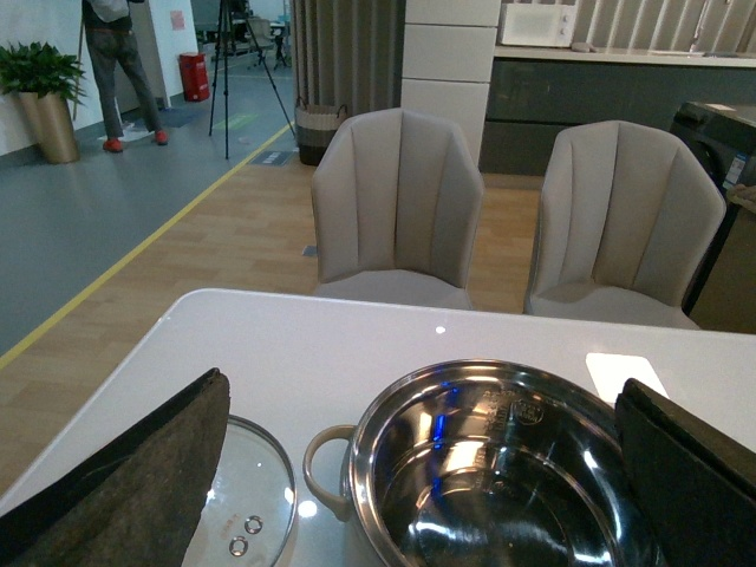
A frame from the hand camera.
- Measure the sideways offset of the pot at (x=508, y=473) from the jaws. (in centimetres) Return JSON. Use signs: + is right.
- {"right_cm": 11.8}
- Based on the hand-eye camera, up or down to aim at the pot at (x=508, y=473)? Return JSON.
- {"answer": "down"}
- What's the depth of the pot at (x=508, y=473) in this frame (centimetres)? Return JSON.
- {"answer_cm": 45.2}
